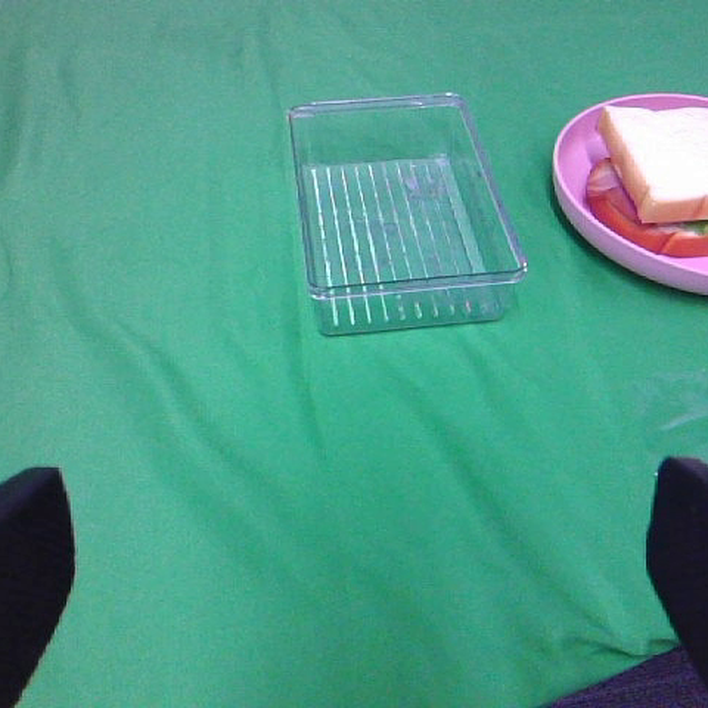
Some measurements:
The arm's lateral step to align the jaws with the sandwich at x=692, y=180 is 22.4 cm right.
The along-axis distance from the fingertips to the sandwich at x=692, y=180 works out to 38.0 cm.
